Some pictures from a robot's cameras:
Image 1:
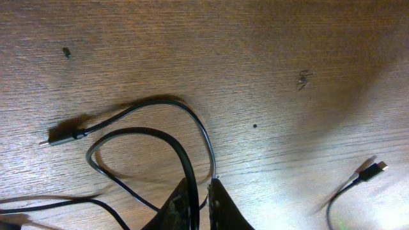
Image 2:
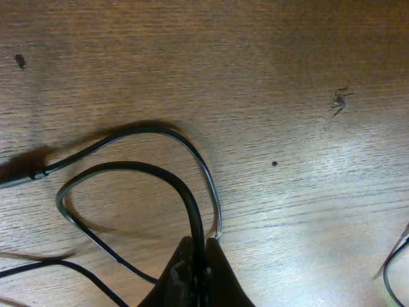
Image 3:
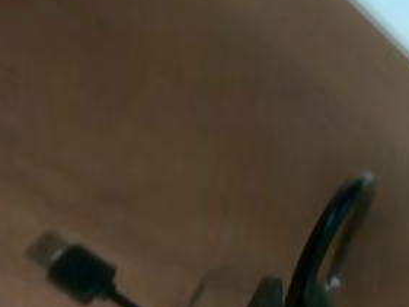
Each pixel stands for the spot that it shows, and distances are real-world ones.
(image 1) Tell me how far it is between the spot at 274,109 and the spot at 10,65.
6.6 in

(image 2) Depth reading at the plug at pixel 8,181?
5.1 in

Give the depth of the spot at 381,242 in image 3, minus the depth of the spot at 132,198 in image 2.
15.4 in

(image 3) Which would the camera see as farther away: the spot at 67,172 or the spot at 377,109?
the spot at 377,109

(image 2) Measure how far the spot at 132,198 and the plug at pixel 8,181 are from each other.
2.4 in

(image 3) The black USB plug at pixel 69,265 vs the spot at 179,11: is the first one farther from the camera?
no

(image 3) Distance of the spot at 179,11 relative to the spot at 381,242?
13.9 in

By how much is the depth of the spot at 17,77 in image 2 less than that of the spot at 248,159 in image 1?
3.1 in

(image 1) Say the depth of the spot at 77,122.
5.2 in

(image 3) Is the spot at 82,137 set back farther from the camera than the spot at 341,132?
no

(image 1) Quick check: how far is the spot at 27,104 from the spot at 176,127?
3.5 in

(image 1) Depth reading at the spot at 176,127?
6.0 in

